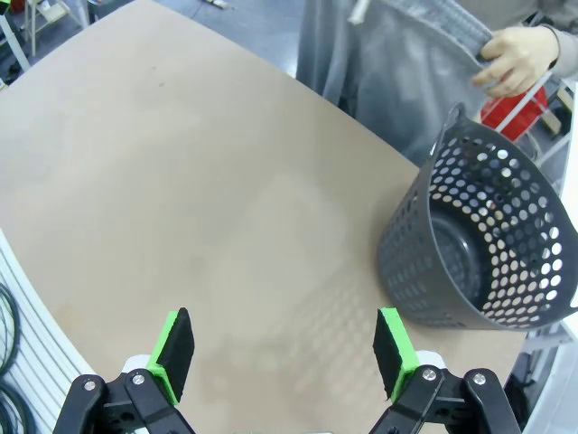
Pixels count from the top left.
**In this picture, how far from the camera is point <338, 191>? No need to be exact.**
Around 51 cm.

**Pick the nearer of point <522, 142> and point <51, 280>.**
Point <51, 280>.

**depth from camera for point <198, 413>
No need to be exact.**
Around 36 cm.

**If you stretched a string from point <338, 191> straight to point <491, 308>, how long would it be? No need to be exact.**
Around 30 cm.

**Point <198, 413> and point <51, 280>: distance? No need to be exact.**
Around 29 cm.

